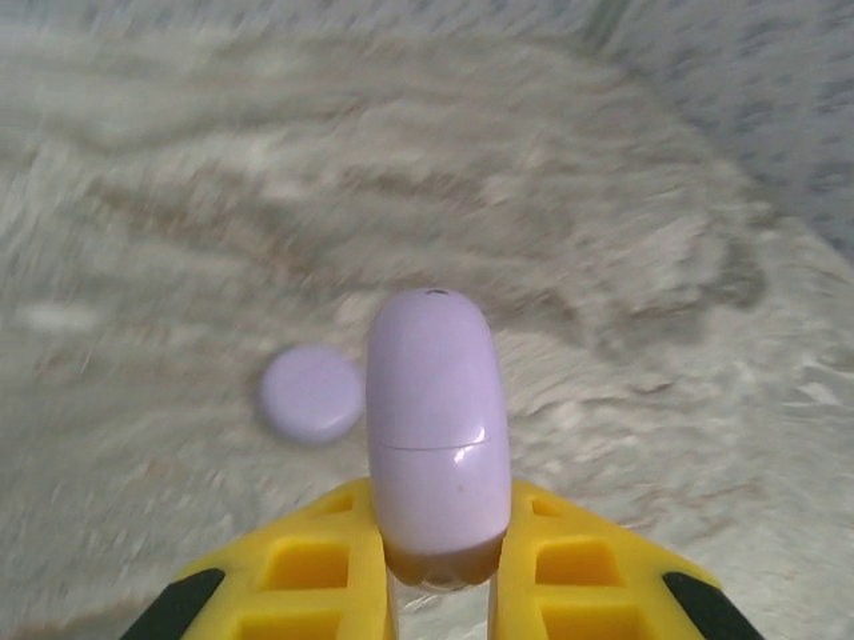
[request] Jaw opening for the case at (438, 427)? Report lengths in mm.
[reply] 19 millimeters
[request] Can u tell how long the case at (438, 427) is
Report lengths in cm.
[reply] 4.3 centimeters
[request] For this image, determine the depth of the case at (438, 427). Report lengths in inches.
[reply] 2.6 inches
